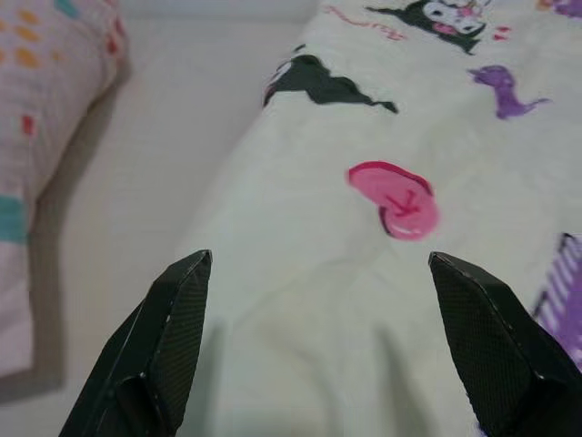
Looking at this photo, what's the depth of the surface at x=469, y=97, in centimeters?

roughly 41.2 centimeters

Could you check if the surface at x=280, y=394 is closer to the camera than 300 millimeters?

yep

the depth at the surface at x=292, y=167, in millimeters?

roughly 277 millimeters

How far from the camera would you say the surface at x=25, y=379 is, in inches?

roughly 7.6 inches

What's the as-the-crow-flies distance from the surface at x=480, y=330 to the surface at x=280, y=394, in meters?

roughly 0.103 meters

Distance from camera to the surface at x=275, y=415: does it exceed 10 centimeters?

yep

